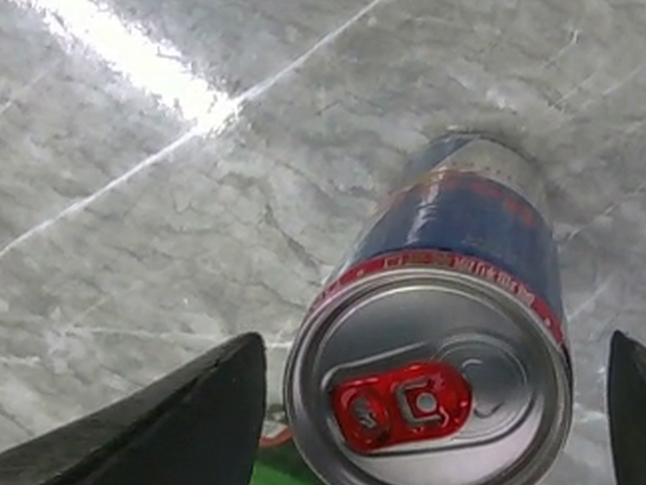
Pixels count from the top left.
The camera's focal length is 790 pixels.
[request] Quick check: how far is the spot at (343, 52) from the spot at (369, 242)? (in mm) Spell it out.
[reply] One hundred sixteen millimetres.
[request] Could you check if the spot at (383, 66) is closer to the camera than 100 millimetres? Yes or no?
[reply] No.
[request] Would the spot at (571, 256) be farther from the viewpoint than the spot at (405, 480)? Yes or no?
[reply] Yes.
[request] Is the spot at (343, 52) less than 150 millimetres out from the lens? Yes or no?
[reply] No.
